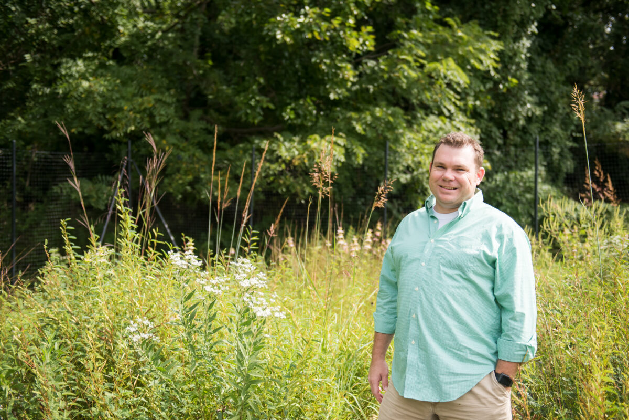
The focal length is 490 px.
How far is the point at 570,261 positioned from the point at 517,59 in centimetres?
731

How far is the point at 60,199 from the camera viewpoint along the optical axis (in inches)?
380

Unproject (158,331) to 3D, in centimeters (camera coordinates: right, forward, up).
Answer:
(-85, 267, -66)

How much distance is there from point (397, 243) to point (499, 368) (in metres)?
0.59

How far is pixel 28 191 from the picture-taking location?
10336mm

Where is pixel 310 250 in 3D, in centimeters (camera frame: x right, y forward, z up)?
(-5, 586, -48)

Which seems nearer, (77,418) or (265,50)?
(77,418)

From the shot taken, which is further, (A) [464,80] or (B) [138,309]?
(A) [464,80]

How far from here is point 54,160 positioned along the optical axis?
10477 millimetres

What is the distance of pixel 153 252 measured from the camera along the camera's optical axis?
3.24 meters

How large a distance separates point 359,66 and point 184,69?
11.5ft

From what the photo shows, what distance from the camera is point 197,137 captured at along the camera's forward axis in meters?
9.41

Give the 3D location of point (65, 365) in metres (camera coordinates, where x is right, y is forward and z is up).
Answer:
(-1.31, 2.59, -0.81)

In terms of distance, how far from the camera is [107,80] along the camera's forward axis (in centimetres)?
848

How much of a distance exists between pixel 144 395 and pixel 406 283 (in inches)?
58.1

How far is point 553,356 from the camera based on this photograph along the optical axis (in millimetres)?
2484

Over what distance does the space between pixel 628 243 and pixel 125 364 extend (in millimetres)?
3197

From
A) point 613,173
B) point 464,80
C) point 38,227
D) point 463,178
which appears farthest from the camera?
point 613,173

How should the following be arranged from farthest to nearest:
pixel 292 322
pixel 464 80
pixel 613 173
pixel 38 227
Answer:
pixel 613 173 > pixel 38 227 > pixel 464 80 > pixel 292 322

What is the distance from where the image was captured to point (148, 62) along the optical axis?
9844 millimetres

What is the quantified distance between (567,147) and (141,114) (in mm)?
9480

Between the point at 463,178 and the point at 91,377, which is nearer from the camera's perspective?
the point at 463,178

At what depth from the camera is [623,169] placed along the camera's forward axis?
37.8 feet
